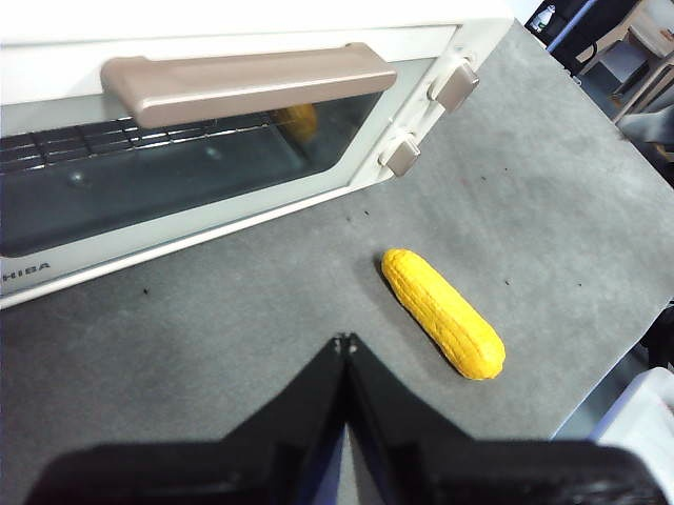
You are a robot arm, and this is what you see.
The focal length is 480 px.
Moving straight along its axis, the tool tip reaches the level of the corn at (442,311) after 9.8 in.
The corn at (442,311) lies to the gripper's right.
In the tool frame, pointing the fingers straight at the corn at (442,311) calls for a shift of 3.1 in to the right and 4.5 in down.
